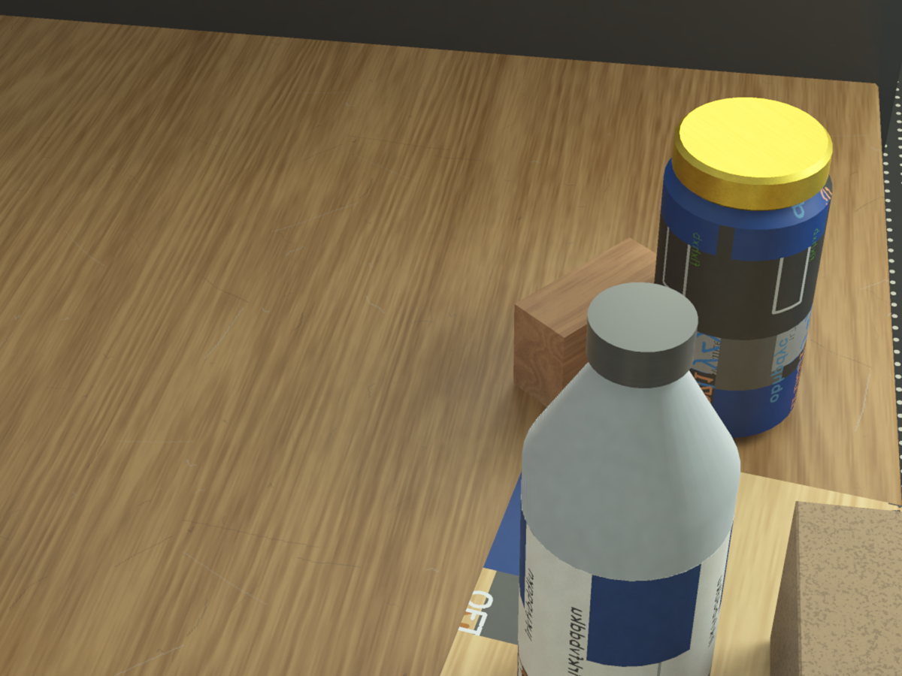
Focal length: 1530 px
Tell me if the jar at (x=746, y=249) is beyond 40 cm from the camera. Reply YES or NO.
YES
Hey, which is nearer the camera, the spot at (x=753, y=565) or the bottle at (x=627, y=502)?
bottle at (x=627, y=502)
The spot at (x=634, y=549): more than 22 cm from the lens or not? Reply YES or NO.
YES
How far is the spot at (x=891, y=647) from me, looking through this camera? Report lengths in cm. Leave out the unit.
46.1
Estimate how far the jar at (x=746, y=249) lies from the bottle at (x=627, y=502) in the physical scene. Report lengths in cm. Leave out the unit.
17.2
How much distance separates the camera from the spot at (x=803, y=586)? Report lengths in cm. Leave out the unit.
47.9
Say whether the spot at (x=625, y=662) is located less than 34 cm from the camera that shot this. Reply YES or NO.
NO
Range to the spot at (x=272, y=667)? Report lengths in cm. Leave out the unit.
55.0
